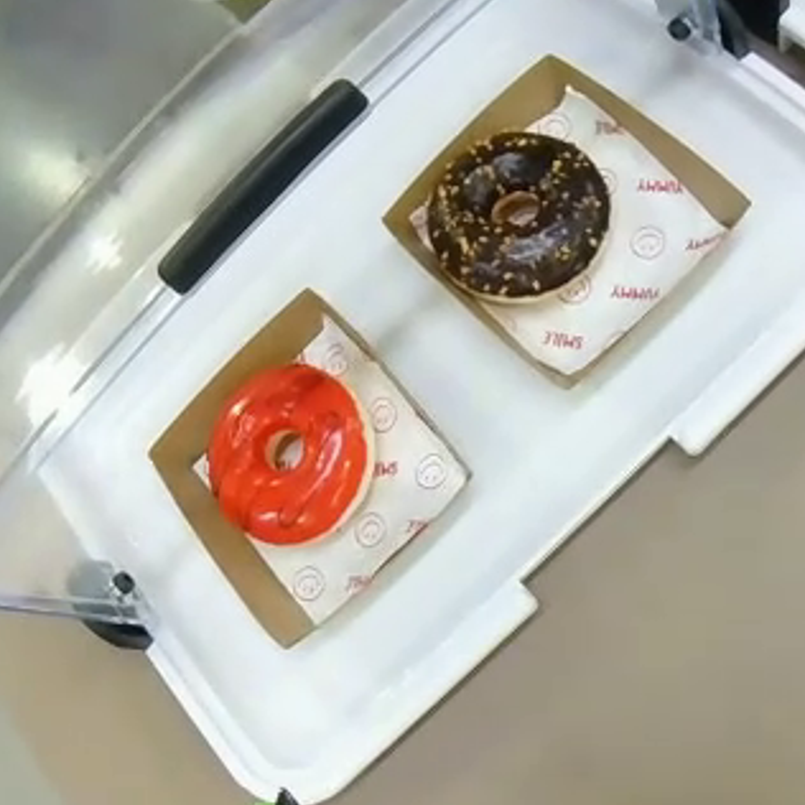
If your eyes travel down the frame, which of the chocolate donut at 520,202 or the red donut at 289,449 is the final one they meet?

The red donut.

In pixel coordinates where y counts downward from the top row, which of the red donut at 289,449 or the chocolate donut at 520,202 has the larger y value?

The red donut.

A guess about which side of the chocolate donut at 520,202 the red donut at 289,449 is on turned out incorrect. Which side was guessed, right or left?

Right.

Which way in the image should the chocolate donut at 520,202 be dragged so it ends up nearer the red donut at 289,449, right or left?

Left.

